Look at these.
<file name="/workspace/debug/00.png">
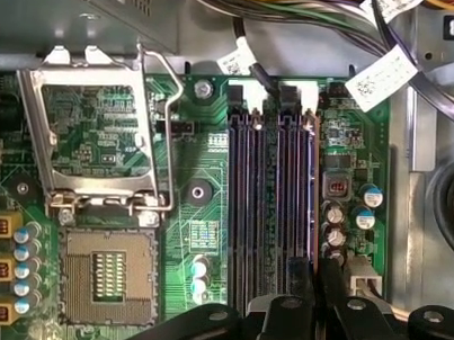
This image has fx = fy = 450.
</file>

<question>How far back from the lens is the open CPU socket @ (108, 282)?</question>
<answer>190 mm</answer>
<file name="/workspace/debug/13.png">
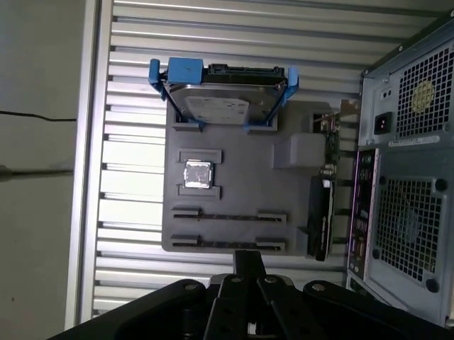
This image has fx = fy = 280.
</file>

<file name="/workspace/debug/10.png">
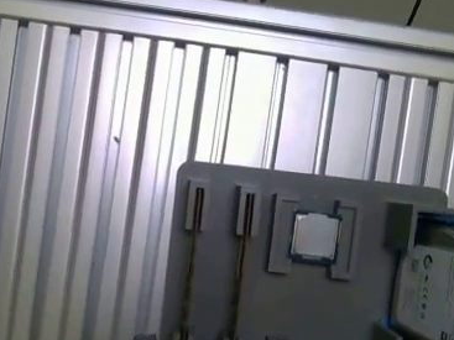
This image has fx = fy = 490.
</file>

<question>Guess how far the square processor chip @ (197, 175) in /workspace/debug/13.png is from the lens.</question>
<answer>355 mm</answer>
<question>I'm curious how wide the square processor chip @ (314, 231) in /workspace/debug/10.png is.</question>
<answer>34 mm</answer>
